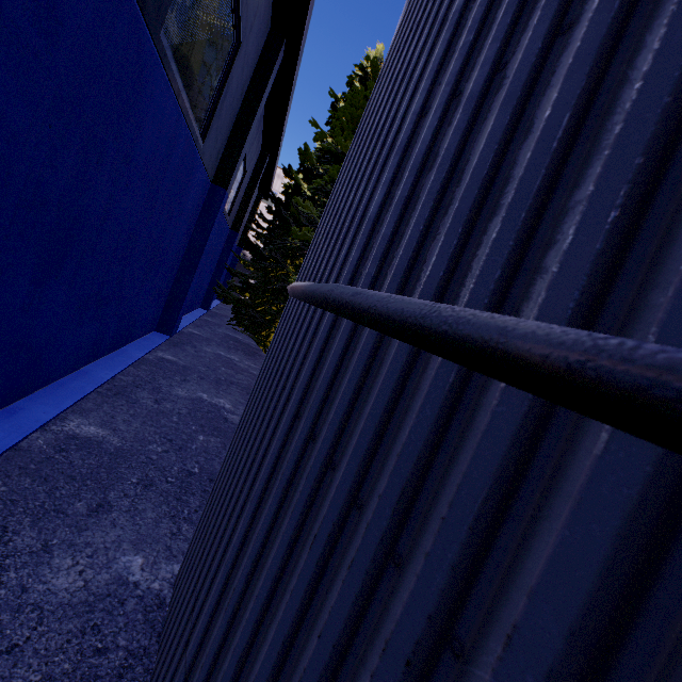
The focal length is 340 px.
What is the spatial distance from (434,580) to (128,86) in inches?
229

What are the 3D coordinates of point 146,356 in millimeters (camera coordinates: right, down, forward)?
(-4825, 383, 8461)

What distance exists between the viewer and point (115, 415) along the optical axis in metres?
5.29

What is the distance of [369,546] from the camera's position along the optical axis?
2.70 ft

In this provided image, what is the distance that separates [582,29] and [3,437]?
558 cm

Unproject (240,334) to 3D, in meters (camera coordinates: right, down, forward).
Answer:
(-5.18, -0.36, 17.55)

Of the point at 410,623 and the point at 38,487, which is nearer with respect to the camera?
the point at 410,623

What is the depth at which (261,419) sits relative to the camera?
6.61ft

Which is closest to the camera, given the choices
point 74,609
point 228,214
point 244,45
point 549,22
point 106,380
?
point 549,22

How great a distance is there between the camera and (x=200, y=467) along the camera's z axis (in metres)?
4.86

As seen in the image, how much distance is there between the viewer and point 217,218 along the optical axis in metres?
11.2

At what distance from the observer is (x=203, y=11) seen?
5.75 metres

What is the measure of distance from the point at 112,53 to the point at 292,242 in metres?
10.3

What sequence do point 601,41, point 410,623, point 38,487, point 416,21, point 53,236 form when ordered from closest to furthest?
point 410,623 < point 601,41 < point 416,21 < point 38,487 < point 53,236

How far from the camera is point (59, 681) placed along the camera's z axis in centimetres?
209

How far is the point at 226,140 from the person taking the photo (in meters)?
10.5

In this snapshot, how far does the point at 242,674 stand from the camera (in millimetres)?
1123

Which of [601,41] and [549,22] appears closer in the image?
[601,41]

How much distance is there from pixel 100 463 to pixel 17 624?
2020 mm

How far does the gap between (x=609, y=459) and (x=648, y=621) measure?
0.59 feet

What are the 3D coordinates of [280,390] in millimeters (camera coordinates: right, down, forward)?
(-320, 263, 1811)

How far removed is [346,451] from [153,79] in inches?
239
